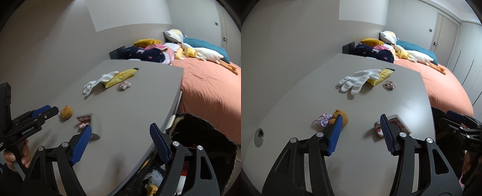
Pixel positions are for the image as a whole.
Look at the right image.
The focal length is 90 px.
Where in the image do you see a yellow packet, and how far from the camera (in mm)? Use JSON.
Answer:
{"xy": [383, 75], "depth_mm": 338}

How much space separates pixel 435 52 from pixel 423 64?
1790mm

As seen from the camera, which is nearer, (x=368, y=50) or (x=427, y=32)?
(x=368, y=50)

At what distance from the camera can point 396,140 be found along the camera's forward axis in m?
0.069

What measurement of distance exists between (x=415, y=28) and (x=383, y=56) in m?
2.675

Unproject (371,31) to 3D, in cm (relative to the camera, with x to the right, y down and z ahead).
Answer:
(12.9, -85.0, 101.3)

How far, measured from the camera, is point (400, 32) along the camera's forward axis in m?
2.164

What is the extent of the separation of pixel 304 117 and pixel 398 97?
0.939ft

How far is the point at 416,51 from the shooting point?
1395mm

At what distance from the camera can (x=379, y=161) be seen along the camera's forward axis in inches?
5.80

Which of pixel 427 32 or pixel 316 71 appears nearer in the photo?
pixel 316 71

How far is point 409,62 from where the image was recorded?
1279 millimetres

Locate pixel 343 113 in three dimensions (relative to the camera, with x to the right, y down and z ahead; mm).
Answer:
(-39, 37, 192)

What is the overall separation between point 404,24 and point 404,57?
1733 millimetres

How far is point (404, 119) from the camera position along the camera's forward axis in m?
0.225

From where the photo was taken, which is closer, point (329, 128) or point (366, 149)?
point (329, 128)

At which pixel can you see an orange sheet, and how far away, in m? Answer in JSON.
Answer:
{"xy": [441, 84], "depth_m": 0.934}

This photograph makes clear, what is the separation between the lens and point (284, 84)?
24.1cm

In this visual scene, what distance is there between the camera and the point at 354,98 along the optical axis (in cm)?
26.8
